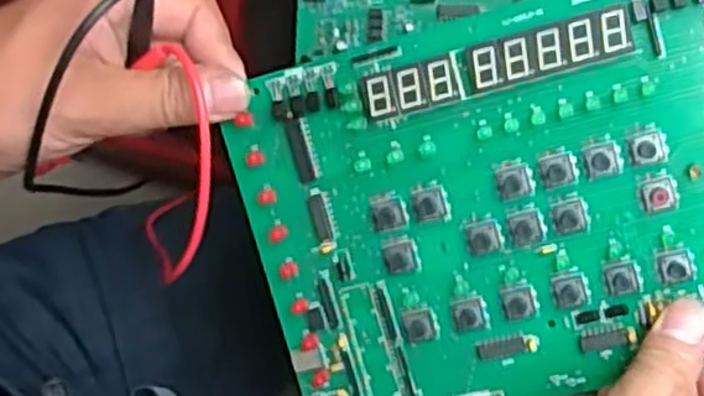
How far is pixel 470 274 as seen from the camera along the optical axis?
0.342m

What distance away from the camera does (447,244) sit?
1.128ft

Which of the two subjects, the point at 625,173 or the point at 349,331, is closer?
the point at 625,173

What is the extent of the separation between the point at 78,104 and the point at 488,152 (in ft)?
0.514

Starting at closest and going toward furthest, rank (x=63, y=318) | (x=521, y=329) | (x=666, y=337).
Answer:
(x=666, y=337) → (x=521, y=329) → (x=63, y=318)

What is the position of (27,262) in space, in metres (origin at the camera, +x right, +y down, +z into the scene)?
(-0.197, 0.040, 0.552)

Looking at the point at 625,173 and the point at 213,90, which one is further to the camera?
the point at 213,90

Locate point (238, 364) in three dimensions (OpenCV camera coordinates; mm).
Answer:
(-72, 109, 565)

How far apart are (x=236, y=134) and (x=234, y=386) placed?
259 millimetres

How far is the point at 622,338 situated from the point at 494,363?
2.15 inches

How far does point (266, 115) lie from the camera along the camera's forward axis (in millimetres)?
357

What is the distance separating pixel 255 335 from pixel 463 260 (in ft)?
0.845

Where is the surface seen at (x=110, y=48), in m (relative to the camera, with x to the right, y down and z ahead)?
(-0.093, -0.058, 0.347)

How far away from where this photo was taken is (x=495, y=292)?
341mm

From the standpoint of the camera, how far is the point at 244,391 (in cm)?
57.6

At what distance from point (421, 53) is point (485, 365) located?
0.132 m

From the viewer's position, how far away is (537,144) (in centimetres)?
32.8

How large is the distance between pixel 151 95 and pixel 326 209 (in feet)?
0.269

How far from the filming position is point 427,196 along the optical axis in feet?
1.119

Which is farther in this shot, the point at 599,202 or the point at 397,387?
the point at 397,387

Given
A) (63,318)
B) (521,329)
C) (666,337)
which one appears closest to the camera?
(666,337)

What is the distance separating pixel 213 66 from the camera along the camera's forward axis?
35.8 centimetres

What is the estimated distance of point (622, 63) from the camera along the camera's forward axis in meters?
0.314
